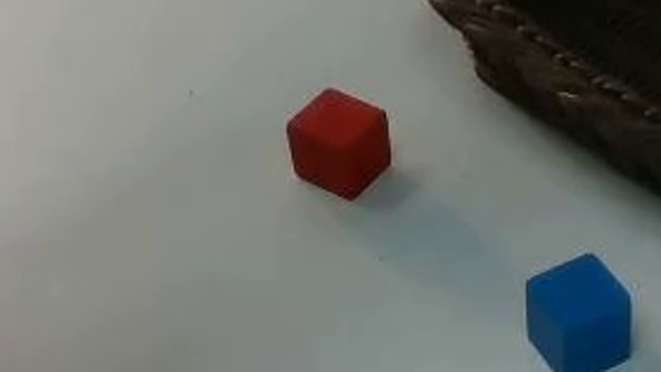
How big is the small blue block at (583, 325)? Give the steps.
Real size ≈ 3.9 cm
Edge pixels: (556, 268), (604, 369)
Apparent size = sqrt((604 - 556)^2 + (369 - 268)^2) = 112 px
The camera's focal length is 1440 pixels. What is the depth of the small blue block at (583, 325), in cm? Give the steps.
Depth = focal length * real size / apparent size = 1440 * 3.9 / 112 = 50.1 cm
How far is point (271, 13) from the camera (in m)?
0.663
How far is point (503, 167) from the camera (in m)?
0.584
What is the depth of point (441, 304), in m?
0.536
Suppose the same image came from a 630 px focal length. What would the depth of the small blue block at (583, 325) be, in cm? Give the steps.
Depth = focal length * real size / apparent size = 630 * 3.9 / 112 = 21.9 cm
